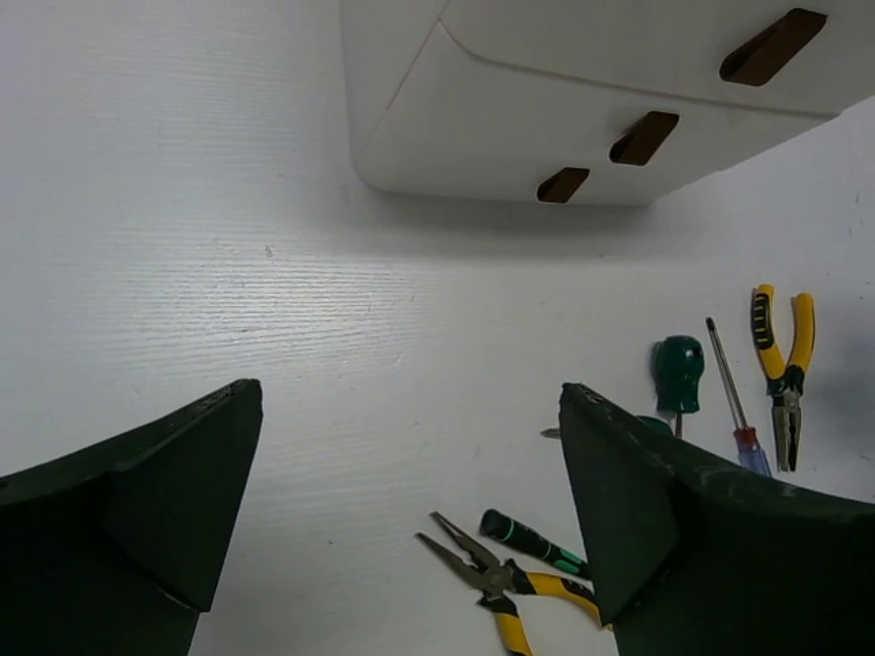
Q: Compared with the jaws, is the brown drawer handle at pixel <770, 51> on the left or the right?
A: right
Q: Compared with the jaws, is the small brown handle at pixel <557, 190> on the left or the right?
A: right
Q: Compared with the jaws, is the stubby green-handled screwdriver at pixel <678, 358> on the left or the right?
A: right
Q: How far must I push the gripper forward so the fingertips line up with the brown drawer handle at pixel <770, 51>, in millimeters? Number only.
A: 156
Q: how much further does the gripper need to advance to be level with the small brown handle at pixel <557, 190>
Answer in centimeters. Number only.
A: 23
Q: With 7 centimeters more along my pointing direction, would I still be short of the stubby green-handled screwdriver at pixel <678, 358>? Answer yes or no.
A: yes
